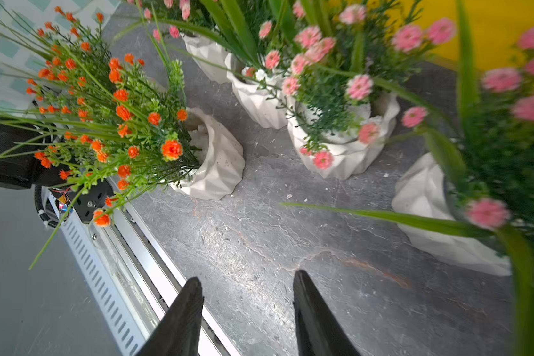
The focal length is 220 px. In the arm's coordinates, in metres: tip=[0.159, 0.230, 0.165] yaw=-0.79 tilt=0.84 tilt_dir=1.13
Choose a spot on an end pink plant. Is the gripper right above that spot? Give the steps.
End pink plant: at (488, 214)
Spot straight below the gripper: (295, 265)
Offset right in the image ≈ 0.093 m
Offset up in the image ≈ 0.030 m
Image right, in the arm's axes = (cos(yaw), sin(yaw)) = (cos(-0.79), sin(-0.79)) = (0.704, -0.710)
Image up, in the arm's axes = (-sin(yaw), cos(yaw)) = (0.710, 0.704)
Move = offset right · image right + offset up · image up = 0.093 · (0.704, -0.710) + 0.030 · (0.710, 0.704) = (0.087, -0.045) m
Target = tip + move = (0.159, 0.230) + (0.087, -0.045) = (0.246, 0.185) m
Length of the move = √(0.087² + (-0.045)²) = 0.098 m
Lined up (within 0.02 m)? 0.098 ≥ 0.02, so no
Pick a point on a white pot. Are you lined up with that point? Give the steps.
White pot: at (419, 199)
Spot straight below the gripper: (295, 265)
Offset right in the image ≈ 0.102 m
Offset up in the image ≈ 0.050 m
Image right, in the arm's axes = (cos(yaw), sin(yaw)) = (cos(-0.79), sin(-0.79)) = (0.704, -0.710)
Image up, in the arm's axes = (-sin(yaw), cos(yaw)) = (0.710, 0.704)
Move = offset right · image right + offset up · image up = 0.102 · (0.704, -0.710) + 0.050 · (0.710, 0.704) = (0.107, -0.037) m
Target = tip + move = (0.159, 0.230) + (0.107, -0.037) = (0.266, 0.193) m
Length of the move = √(0.107² + (-0.037)²) = 0.113 m
Lined up (within 0.02 m)? 0.113 ≥ 0.02, so no
